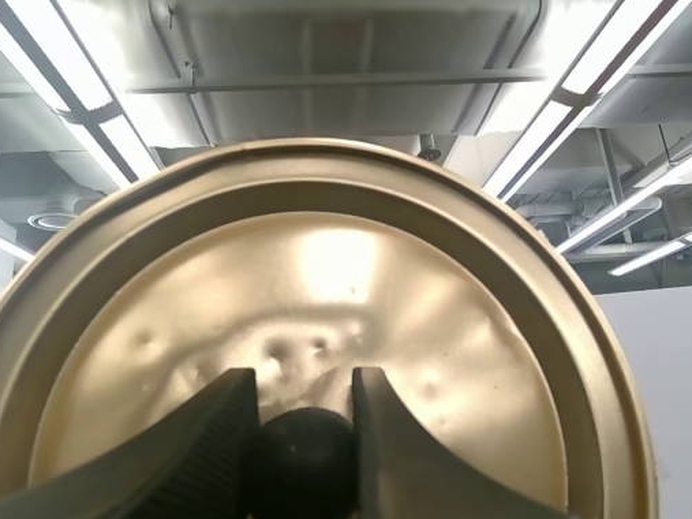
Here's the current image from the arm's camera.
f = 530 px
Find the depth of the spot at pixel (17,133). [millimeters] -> 2036
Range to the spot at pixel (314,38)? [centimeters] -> 154.5
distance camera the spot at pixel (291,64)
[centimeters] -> 163.1
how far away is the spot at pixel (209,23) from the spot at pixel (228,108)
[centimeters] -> 34.3
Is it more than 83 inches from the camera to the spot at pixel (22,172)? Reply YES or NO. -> YES
